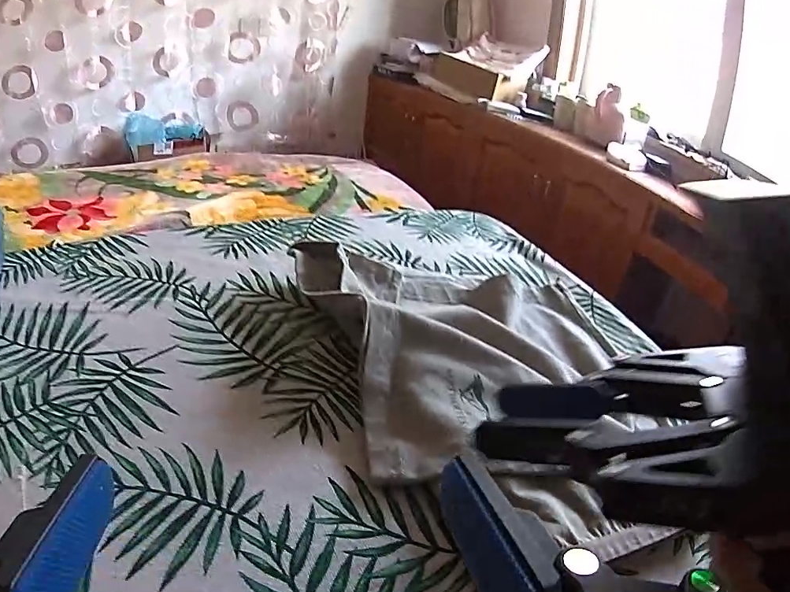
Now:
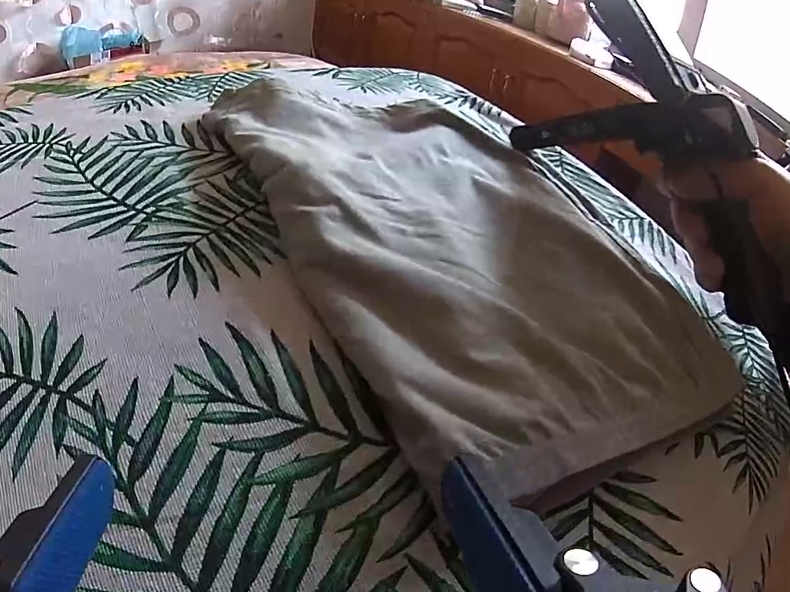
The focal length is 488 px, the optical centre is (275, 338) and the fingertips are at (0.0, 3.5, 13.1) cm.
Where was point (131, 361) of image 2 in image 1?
[281, 493]
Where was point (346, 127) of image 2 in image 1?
[424, 291]
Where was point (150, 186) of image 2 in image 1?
[272, 343]
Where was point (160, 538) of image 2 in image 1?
out of view
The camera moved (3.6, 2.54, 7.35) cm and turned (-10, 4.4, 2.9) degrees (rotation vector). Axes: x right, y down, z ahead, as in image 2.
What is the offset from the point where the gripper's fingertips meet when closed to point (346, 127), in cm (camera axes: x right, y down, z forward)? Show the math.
Match in image 1: (424, 291)
Lens distortion: too large to triangulate
Depth ≈ 27.6 cm
Right of the camera ≈ 4.3 cm
Down from the camera ≈ -12.9 cm
Offset = (right, down, depth) − fingertips = (4.3, -12.9, 27.6) − (0.0, 3.5, 13.1) = (4.3, -16.4, 14.5) cm
Between the fingers? no
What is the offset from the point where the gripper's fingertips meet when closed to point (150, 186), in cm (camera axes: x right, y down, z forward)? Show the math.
Match in image 1: (272, 343)
Lens distortion: too large to triangulate
Depth ≈ 22.9 cm
Right of the camera ≈ -6.2 cm
Down from the camera ≈ -7.6 cm
Offset = (right, down, depth) − fingertips = (-6.2, -7.6, 22.9) − (0.0, 3.5, 13.1) = (-6.2, -11.1, 9.8) cm
Between the fingers? no
